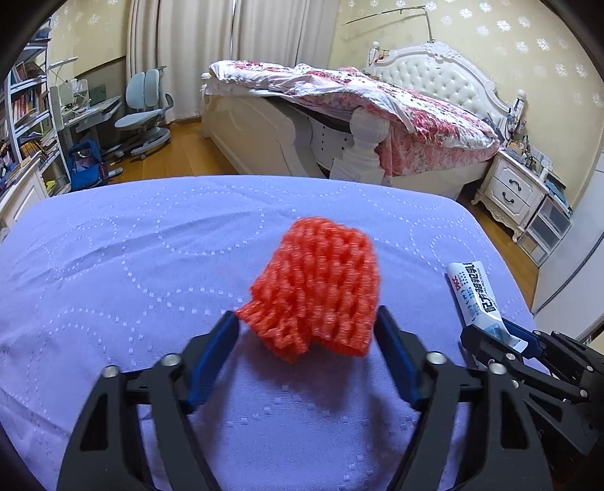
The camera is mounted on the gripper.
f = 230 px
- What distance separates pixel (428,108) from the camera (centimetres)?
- Around 81.4 cm
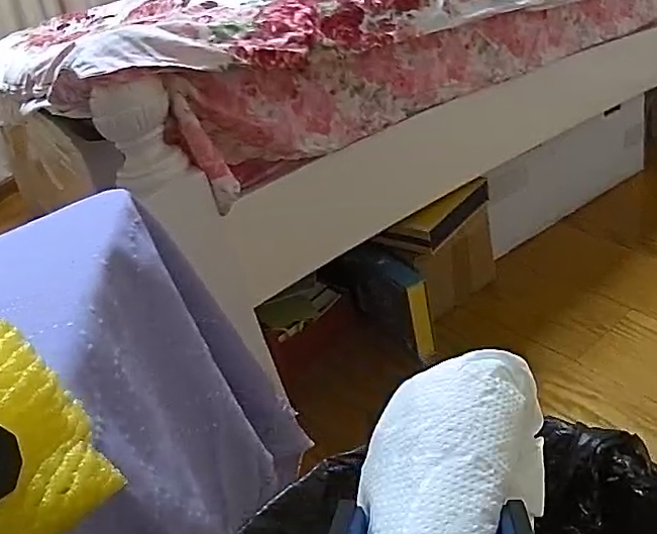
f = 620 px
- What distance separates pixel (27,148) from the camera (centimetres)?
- Around 180.0 cm
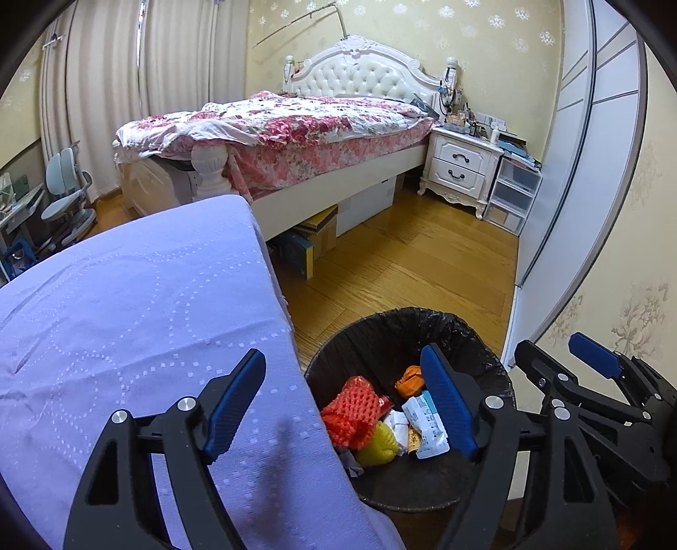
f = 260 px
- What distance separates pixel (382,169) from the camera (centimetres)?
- Around 129.4 cm
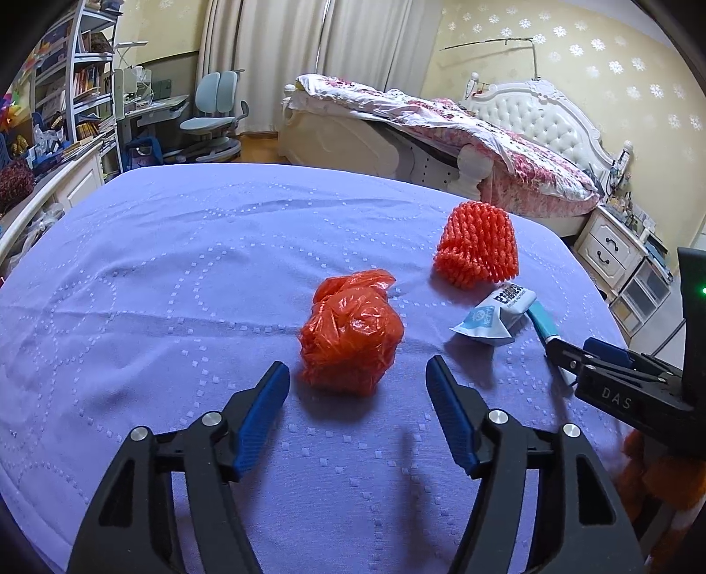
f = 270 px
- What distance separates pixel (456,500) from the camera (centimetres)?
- Around 10.0 cm
